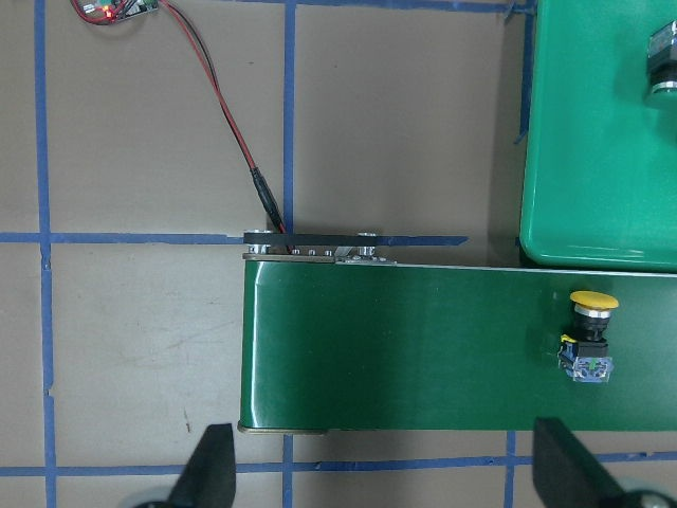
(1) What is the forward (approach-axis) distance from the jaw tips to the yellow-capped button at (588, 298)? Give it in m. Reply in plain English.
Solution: The fingertips would draw level with the yellow-capped button at (588, 298) after a forward move of 0.284 meters.
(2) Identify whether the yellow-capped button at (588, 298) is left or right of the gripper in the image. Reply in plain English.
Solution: Measured against the claw, the yellow-capped button at (588, 298) lies right.
